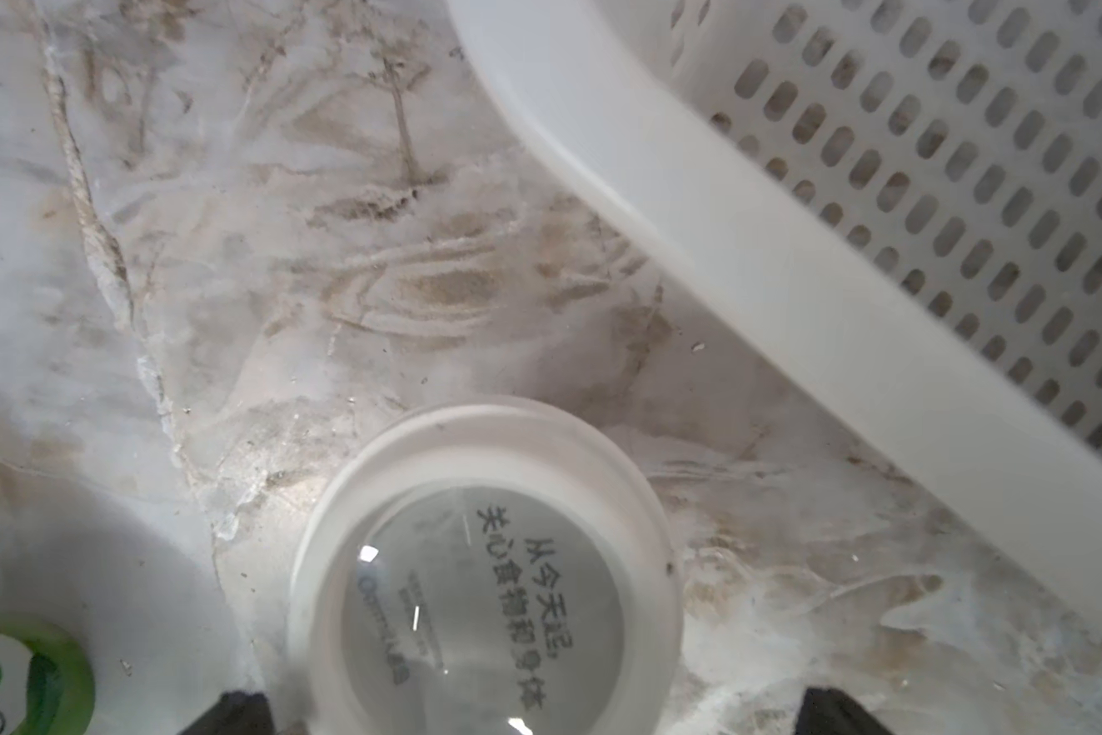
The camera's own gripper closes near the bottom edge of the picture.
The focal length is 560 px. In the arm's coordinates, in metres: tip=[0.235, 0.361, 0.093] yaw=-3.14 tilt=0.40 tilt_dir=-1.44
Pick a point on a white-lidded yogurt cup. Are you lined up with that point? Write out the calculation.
White-lidded yogurt cup: at (485, 620)
Spot straight below the gripper: (543, 702)
Gap right in the image ≈ -0.011 m
Gap up in the image ≈ 0.012 m
Image right, in the arm's axes = (cos(yaw), sin(yaw)) = (cos(-3.14), sin(-3.14)) = (-1.000, -0.002)
Image up, in the arm's axes = (-sin(yaw), cos(yaw)) = (0.002, -1.000)
Move = gap right × image right + gap up × image up = -0.011 × (-1.000, -0.002) + 0.012 × (0.002, -1.000) = (0.011, -0.012) m
New position = tip + move = (0.235, 0.361) + (0.011, -0.012) = (0.246, 0.349) m
Distance to move = √(0.011² + (-0.012)²) = 0.016 m
Lined up (within 0.02 m)? 0.016 < 0.02, so yes
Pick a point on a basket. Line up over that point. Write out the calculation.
Basket: at (790, 293)
Spot straight below the gripper: (543, 702)
Gap right in the image ≈ 0.027 m
Gap up in the image ≈ 0.064 m
Image right, in the arm's axes = (cos(yaw), sin(yaw)) = (cos(-3.14), sin(-3.14)) = (-1.000, -0.002)
Image up, in the arm's axes = (-sin(yaw), cos(yaw)) = (0.002, -1.000)
Move = gap right × image right + gap up × image up = 0.027 × (-1.000, -0.002) + 0.064 × (0.002, -1.000) = (-0.027, -0.064) m
New position = tip + move = (0.235, 0.361) + (-0.027, -0.064) = (0.208, 0.297) m
Distance to move = √((-0.027)² + (-0.064)²) = 0.069 m
Lined up to begin with (within 0.02 m)? 0.069 ≥ 0.02, so no
